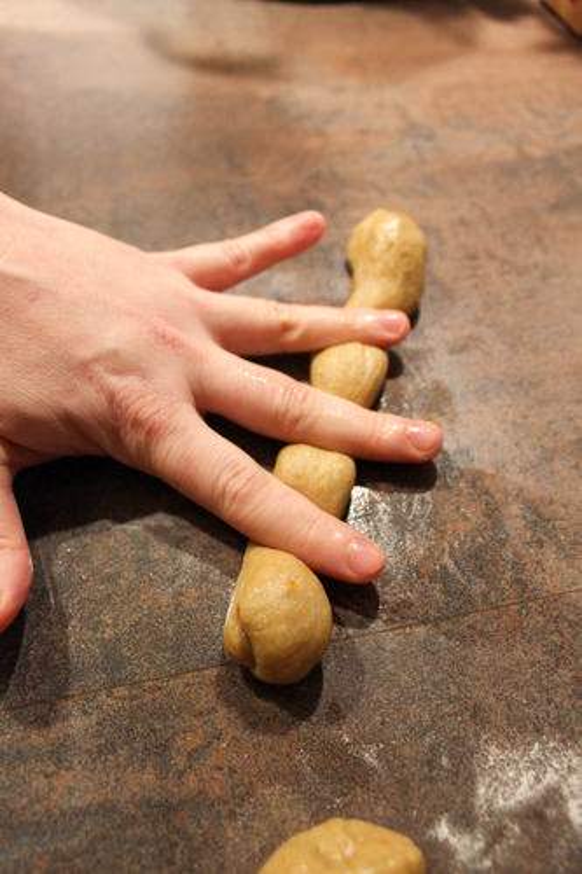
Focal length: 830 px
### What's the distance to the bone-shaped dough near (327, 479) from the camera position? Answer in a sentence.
Along the camera's viewing axis, the bone-shaped dough near (327, 479) is 267 mm out.

